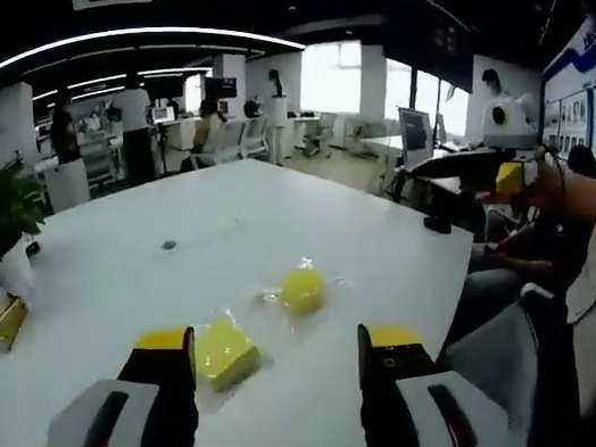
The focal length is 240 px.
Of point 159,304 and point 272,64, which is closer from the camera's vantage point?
point 159,304

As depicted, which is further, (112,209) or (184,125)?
(184,125)

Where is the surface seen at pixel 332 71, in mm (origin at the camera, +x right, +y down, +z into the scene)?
(870, -3478, 4705)

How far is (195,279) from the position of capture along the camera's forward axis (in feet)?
1.468

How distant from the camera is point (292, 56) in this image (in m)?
5.088

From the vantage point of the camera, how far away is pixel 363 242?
59.9 cm

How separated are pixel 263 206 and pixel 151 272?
1.357ft

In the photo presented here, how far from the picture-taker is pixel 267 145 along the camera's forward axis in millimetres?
3624

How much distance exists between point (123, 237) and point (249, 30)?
5.204m

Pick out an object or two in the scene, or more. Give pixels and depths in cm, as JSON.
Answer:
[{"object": "white table", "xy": [113, 284], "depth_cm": 39.0}]

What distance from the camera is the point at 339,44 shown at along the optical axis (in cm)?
436.9

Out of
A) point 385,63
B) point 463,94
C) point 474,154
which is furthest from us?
point 385,63

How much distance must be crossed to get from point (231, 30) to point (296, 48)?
2063 millimetres

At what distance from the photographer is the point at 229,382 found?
0.264 m

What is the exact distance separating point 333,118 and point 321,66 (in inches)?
60.37

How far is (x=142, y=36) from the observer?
2.973 m

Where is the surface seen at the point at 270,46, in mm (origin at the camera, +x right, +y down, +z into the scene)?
(-634, -4695, 5091)

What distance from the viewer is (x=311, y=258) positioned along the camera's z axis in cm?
53.4
